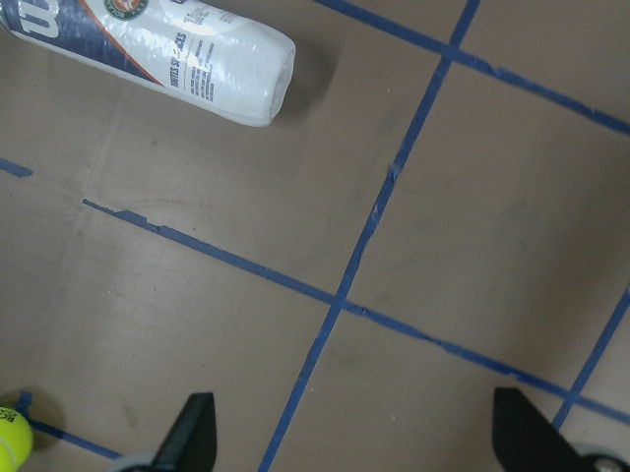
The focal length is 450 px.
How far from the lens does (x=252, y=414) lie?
443 millimetres

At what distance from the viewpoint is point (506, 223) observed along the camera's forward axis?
40.1cm

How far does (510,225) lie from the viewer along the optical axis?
1.317 feet

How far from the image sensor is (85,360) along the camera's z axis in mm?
441

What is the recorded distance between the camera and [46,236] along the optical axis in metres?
0.421

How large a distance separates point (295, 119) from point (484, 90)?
6.36 inches

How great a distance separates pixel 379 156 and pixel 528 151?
12.7 cm

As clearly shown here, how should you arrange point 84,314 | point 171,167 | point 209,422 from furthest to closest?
1. point 84,314
2. point 171,167
3. point 209,422

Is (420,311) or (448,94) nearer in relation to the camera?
(448,94)

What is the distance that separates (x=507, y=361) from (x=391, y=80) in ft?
0.907

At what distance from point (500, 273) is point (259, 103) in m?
0.256

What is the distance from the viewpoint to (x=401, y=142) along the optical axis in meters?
0.393

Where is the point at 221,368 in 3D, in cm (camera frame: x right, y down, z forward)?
(-9.5, 13.0, 43.6)

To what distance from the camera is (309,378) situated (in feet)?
1.423

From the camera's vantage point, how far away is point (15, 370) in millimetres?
446

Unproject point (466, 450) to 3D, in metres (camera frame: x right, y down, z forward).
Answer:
(0.141, 0.212, 0.440)

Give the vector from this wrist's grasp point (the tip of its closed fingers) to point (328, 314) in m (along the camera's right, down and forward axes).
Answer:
(-0.004, 0.015, 0.262)

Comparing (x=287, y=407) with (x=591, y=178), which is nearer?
(x=591, y=178)

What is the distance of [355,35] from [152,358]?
349mm

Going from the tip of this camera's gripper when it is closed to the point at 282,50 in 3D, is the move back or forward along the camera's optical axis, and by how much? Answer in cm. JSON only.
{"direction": "forward", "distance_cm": 16.4}

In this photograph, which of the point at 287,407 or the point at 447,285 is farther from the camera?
the point at 287,407

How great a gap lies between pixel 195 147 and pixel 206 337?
178 millimetres

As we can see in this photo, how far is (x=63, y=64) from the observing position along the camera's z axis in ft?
1.294

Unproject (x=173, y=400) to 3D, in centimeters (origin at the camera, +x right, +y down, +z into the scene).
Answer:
(-14.4, 16.4, 44.4)

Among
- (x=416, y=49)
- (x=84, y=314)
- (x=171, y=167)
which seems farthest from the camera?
(x=84, y=314)

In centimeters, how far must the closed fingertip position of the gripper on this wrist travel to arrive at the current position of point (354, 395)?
29.2

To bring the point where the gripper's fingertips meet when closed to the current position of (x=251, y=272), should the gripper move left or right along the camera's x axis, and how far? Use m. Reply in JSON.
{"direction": "left", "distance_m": 0.075}
